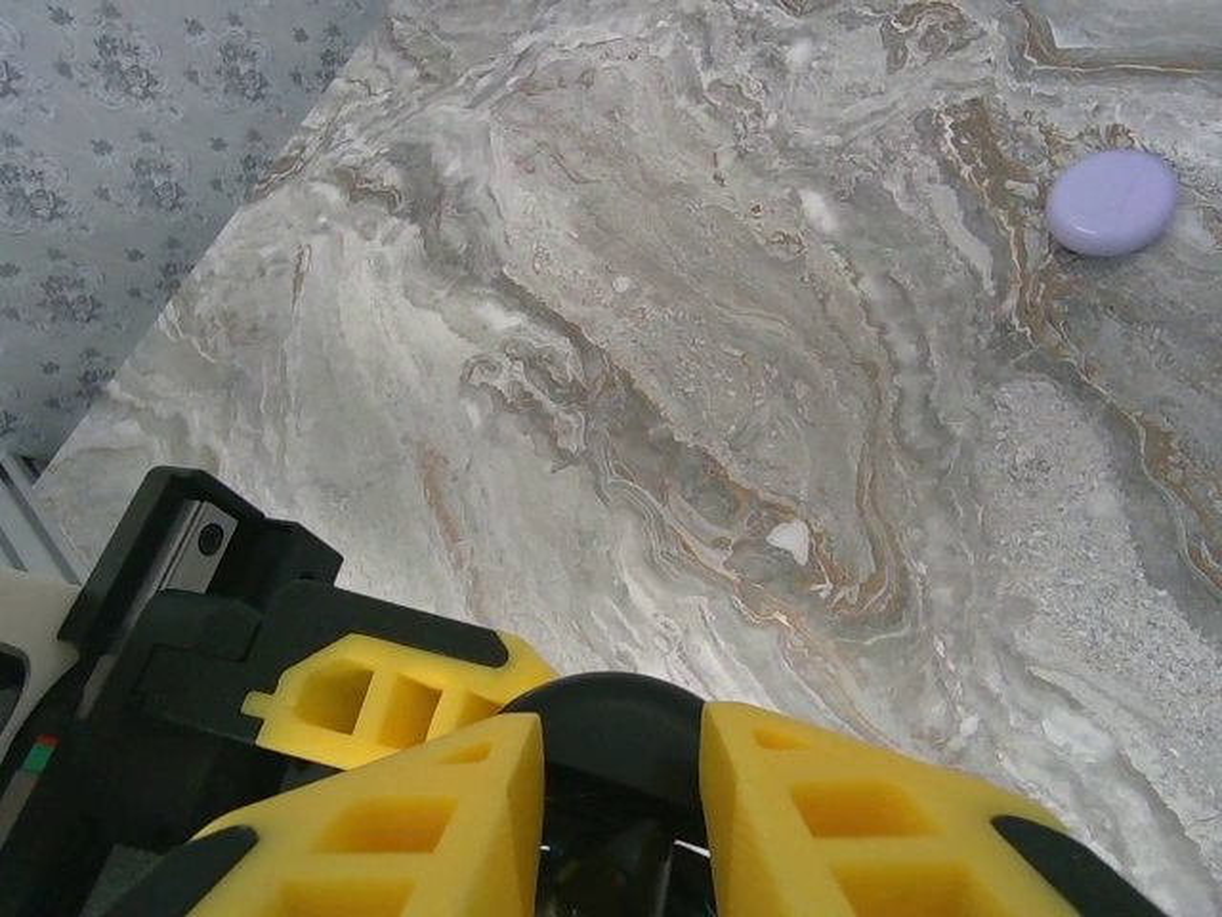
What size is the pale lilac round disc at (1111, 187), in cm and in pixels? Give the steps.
True span ≈ 4.9 cm
Opposite edges: (1111, 149), (1111, 256)
Span in pixels = 256 - 149 = 107 px
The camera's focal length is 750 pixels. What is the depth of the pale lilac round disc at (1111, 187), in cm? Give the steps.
Distance from the camera = focal length * true span / span in pixels = 750 * 4.9 / 107 = 34.3 cm
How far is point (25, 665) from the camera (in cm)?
11.8
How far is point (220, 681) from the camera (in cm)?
11.3
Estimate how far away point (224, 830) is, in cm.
6.4
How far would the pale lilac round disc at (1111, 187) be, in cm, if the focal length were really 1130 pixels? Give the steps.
Distance from the camera = focal length * true span / span in pixels = 1130 * 4.9 / 107 = 51.7 cm
